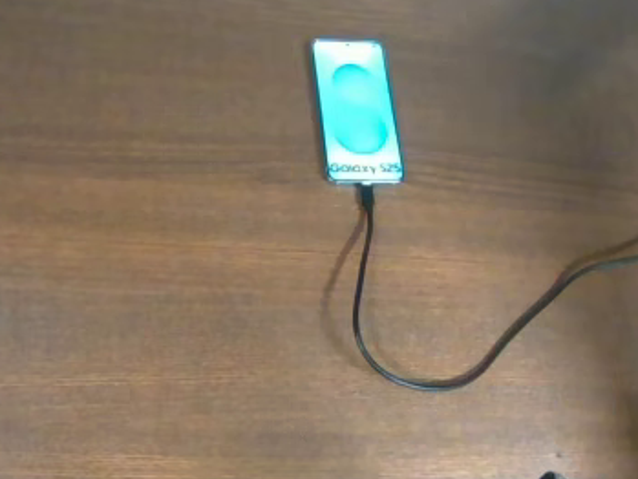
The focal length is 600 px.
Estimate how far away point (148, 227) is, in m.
0.474
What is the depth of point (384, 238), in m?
0.508
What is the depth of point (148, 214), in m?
0.477
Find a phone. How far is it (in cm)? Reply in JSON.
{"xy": [361, 138], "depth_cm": 52.6}
